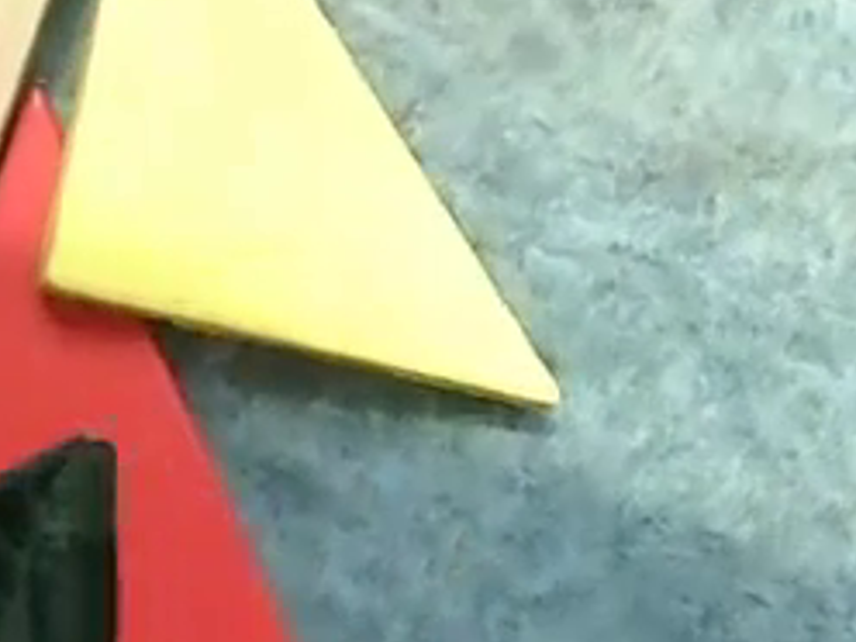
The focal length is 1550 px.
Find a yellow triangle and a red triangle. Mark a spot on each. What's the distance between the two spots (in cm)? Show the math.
Yellow triangle: at (243, 143), depth ≈ 19.6 cm
Red triangle: at (191, 574), depth ≈ 19.4 cm
Offset in the image plane ≈ 5.4 cm
Depth offset = 19.6 - 19.4 = 0.2 cm
Total distance = sqrt(offset in the image plane^2 + depth offset^2) = sqrt(5.4^2 + 0.2^2) = 5.4 cm
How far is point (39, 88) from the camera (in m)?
0.202
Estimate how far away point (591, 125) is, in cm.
20.9
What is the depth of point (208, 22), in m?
0.197
